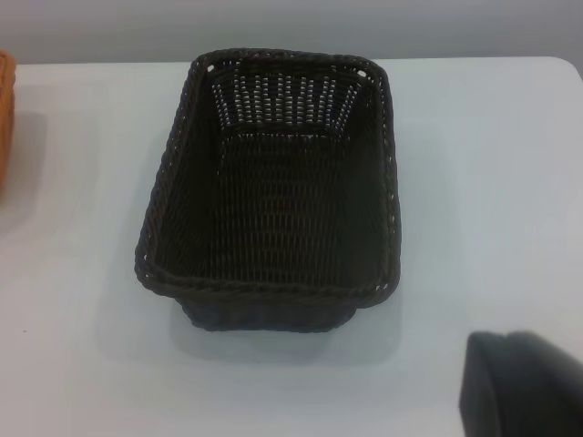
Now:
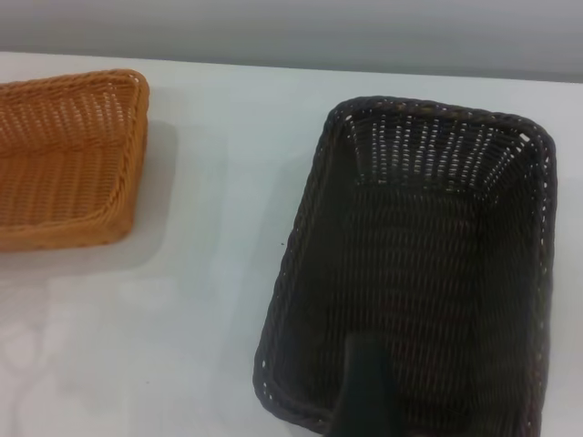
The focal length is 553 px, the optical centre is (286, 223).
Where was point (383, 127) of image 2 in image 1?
[243, 78]
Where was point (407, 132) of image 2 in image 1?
[265, 80]
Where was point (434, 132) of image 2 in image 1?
[289, 78]
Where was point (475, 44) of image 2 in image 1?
[319, 36]
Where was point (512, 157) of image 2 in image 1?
[355, 93]
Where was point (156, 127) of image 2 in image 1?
[24, 117]
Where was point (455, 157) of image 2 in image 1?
[309, 102]
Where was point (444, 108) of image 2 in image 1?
[291, 55]
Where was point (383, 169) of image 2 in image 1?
[249, 122]
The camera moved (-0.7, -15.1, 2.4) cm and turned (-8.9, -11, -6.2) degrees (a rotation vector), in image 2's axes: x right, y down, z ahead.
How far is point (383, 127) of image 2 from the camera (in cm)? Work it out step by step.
Same point in image 1: (243, 78)
Lens distortion: small
Corrected for the turn = (243, 78) rotated by (8.9, 11, 6.2) degrees = (372, -18)
Shift in y = -18 - 127 = -145 px
Pixels from centre = -18 - 223 = -241 px
Depth = (focal length * move down - pixels from centre * move ahead) / shift = (553 * (-15.1) - (-241) * 2.4) / (-145) = (-8350.3 - (-578.4)) / (-145) = -7771.9 / (-145) = 53.6 cm
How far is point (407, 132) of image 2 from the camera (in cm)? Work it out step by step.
Same point in image 1: (265, 80)
Lens distortion: small
Corrected for the turn = (265, 80) rotated by (8.9, 11, 6.2) degrees = (395, -15)
Shift in y = -15 - 132 = -147 px
Pixels from centre = -15 - 223 = -238 px
Depth = (focal length * move down - pixels from centre * move ahead) / shift = (553 * (-15.1) - (-238) * 2.4) / (-147) = (-8350.3 - (-571.2)) / (-147) = -7779.1 / (-147) = 52.9 cm
